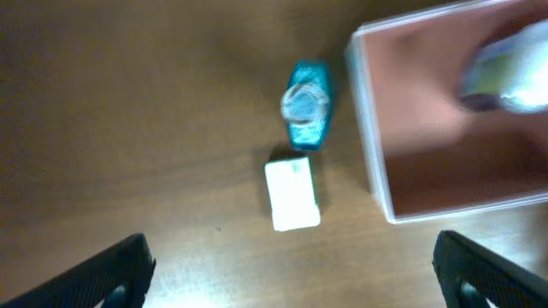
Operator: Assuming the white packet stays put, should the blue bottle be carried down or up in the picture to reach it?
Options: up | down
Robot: down
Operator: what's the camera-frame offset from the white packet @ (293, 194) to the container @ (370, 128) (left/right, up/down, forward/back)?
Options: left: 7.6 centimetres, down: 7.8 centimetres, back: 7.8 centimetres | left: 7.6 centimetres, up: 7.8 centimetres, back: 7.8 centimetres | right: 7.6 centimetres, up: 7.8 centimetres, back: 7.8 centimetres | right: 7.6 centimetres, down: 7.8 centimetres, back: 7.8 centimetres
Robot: right: 7.6 centimetres, up: 7.8 centimetres, back: 7.8 centimetres
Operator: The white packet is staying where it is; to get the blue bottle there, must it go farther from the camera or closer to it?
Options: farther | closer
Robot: farther
